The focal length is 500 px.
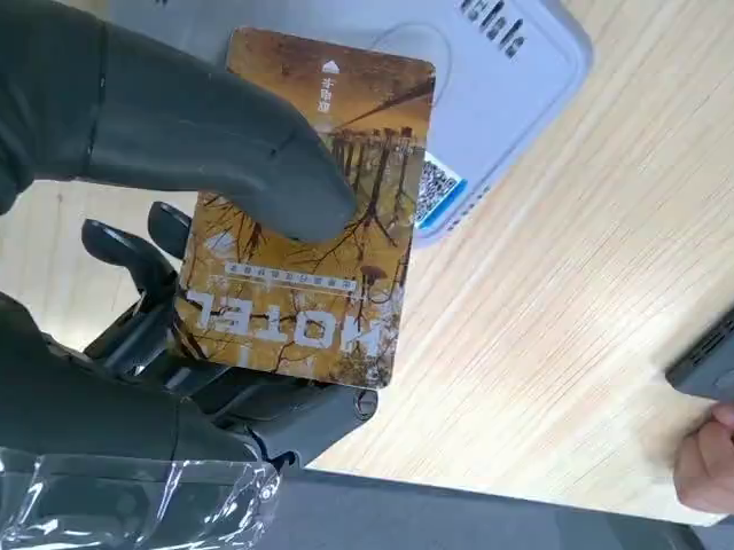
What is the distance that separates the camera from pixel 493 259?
0.22 m

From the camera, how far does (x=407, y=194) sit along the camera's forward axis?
0.12m

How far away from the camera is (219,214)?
0.388 ft

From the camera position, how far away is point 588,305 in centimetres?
24.9

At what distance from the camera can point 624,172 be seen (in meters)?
0.20

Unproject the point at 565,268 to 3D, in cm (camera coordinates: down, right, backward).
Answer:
(-0.3, 9.0, -23.0)

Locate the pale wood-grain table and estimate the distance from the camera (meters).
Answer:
(582, 299), 0.245 meters

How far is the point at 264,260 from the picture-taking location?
0.385 ft

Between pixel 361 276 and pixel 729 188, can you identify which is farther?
pixel 729 188

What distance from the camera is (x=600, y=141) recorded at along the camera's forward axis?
0.19m

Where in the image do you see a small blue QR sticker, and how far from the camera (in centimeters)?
(436, 182), 16.8 centimeters

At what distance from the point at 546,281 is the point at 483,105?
0.349 feet

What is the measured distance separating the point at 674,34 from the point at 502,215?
82mm

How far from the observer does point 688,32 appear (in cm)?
17.6

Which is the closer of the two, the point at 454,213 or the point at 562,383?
the point at 454,213

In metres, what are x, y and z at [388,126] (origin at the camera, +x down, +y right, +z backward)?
(-0.037, 0.005, -0.124)

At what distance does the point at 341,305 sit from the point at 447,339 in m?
0.13

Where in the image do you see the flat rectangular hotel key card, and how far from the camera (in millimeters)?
(310,300), 117 millimeters

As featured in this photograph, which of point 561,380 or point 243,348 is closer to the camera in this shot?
point 243,348
